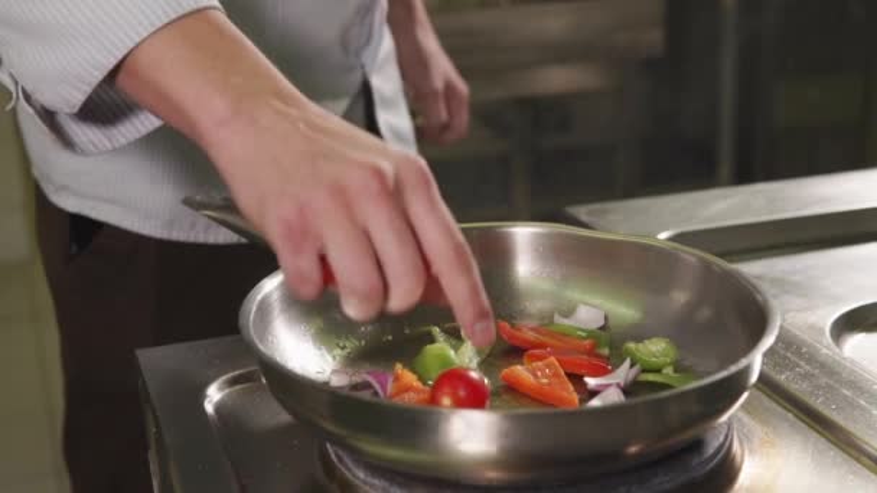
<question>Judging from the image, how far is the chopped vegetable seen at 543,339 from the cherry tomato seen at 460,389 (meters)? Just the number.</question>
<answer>0.122</answer>
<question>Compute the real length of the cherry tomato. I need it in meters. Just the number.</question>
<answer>0.027</answer>
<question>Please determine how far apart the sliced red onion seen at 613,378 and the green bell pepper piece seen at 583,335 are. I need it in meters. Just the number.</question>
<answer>0.055</answer>
